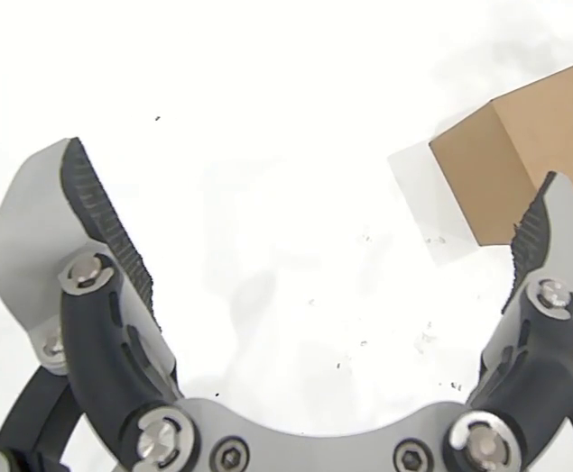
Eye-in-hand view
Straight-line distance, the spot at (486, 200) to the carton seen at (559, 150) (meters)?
0.057 m
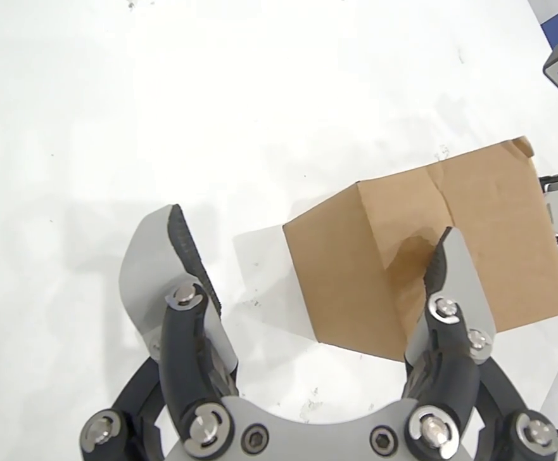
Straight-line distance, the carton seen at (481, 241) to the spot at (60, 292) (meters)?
0.189 m
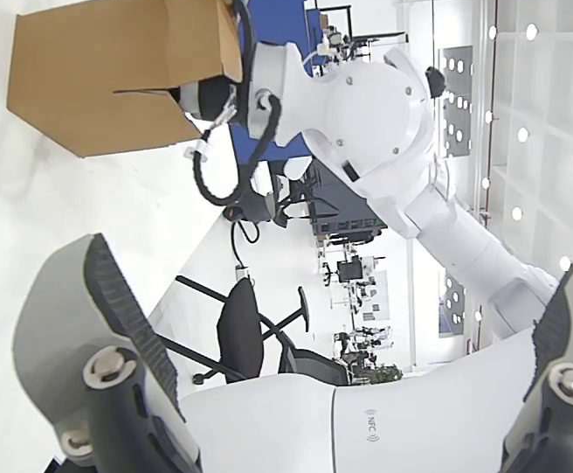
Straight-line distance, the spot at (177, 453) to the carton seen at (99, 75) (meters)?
0.302 m
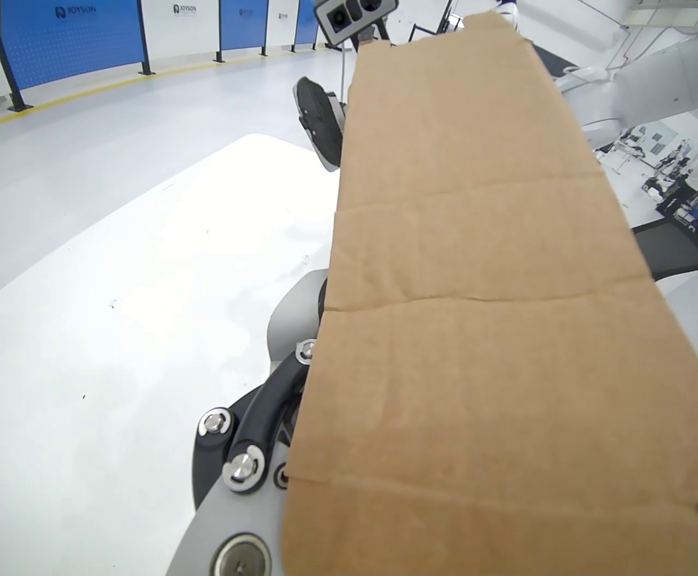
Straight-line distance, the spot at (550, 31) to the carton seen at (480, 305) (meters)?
7.219 m
